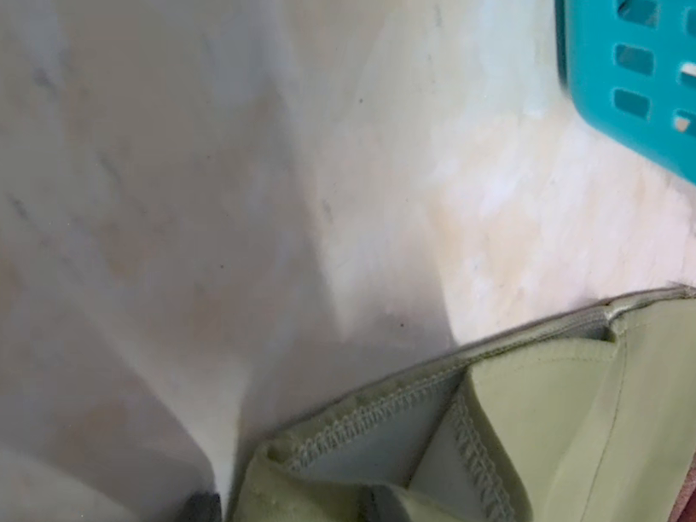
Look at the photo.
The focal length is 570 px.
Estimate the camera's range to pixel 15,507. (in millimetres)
Pixel 15,507 sits about 68 millimetres away.
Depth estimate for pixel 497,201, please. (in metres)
0.140 metres from the camera.
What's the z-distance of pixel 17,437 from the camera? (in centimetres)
It's roughly 6.5 centimetres from the lens.
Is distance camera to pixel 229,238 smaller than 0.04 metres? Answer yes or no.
No
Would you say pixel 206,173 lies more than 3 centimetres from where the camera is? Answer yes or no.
Yes
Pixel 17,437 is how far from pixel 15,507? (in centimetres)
Approximately 0.9 centimetres.
